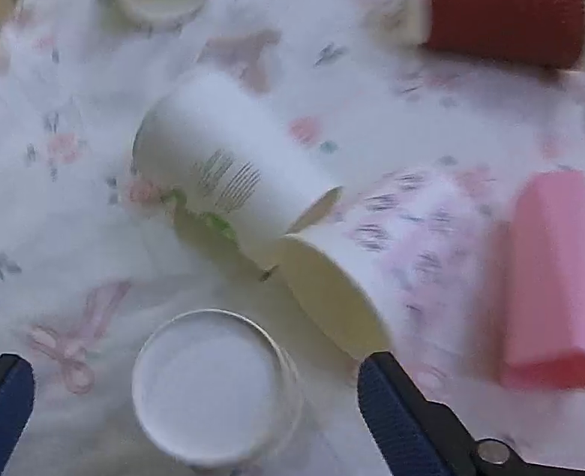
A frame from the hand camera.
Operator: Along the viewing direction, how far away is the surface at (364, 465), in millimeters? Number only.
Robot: 194
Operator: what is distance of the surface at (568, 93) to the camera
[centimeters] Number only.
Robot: 28
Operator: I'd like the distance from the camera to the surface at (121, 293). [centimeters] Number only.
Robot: 23
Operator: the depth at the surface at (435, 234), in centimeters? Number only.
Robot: 18
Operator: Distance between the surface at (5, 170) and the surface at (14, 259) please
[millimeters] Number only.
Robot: 70
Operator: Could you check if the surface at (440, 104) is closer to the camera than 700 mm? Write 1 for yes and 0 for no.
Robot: 1
